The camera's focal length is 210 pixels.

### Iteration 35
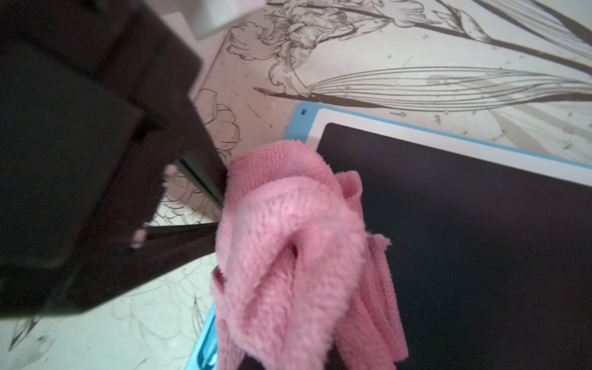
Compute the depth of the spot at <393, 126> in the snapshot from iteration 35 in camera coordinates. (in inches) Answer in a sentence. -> Seen from the camera, the spot at <393, 126> in the snapshot from iteration 35 lies at a depth of 5.3 in.
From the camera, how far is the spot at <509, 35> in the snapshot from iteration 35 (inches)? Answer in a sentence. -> The picture puts the spot at <509, 35> in the snapshot from iteration 35 at a depth of 5.7 in.

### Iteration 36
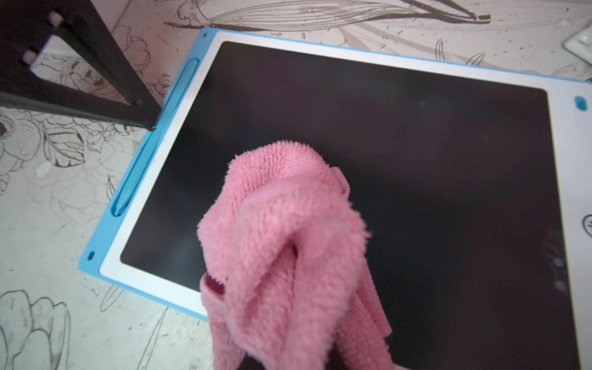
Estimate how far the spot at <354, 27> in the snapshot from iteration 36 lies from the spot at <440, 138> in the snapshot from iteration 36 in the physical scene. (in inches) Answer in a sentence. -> Measured point to point, the spot at <440, 138> in the snapshot from iteration 36 and the spot at <354, 27> in the snapshot from iteration 36 are 4.3 in apart.
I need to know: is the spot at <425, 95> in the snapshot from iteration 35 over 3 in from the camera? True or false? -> true
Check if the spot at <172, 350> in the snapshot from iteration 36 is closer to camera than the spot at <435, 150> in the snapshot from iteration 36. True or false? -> true
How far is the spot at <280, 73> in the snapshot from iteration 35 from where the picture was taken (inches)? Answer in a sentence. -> From the lens, the spot at <280, 73> in the snapshot from iteration 35 is about 6.6 in away.
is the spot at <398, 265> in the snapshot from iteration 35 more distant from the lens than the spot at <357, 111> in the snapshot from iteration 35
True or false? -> false
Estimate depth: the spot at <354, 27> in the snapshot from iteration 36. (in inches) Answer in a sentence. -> Along the camera's viewing axis, the spot at <354, 27> in the snapshot from iteration 36 is 6.8 in out.
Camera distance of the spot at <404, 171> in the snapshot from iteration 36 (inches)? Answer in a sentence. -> The range from the camera to the spot at <404, 171> in the snapshot from iteration 36 is 5.1 in.
